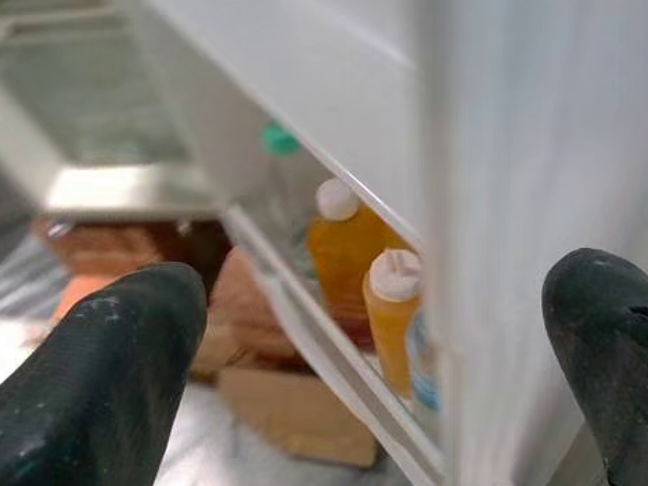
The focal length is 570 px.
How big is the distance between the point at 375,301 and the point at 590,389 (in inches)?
12.38

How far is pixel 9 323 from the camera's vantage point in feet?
3.344

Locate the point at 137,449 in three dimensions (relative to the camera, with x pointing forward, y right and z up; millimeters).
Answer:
(73, -24, -27)

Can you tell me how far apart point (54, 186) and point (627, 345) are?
896 millimetres

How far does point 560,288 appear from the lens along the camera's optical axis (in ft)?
0.312

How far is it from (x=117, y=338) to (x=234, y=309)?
0.698 m

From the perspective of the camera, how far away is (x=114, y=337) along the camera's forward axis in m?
0.070

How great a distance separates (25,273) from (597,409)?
1.176 metres

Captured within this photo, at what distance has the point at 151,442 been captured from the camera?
0.257 feet

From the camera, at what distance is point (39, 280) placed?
3.508 feet

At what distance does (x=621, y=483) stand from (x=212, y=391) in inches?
33.26

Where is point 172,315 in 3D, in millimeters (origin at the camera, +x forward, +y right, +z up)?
(86, -23, -11)

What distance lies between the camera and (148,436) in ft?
0.254

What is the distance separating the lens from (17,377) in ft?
0.211

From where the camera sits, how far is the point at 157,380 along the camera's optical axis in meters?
0.079

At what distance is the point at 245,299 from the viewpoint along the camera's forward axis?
743 millimetres

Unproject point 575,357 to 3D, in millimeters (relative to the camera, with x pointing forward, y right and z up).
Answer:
(88, 40, -18)
